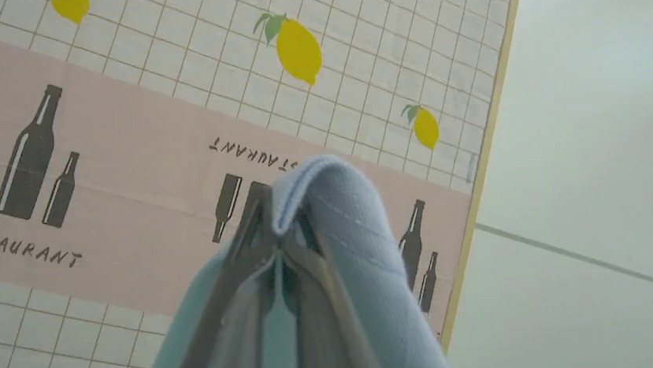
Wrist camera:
the spot at (483,339) distance from lens: 910 millimeters
the spot at (134,243) camera depth: 517 millimeters
depth reading for the spot at (486,146): 778 millimeters
the spot at (79,291) vs the spot at (480,236) nearer: the spot at (79,291)
the spot at (90,228) depth estimate: 495 millimeters
point-to-point distance the spot at (79,291)–the spot at (486,146): 735 millimeters
the spot at (283,79) range from camera: 618 millimeters
point-to-point distance the spot at (90,228)–the spot at (134,243): 63 millimeters
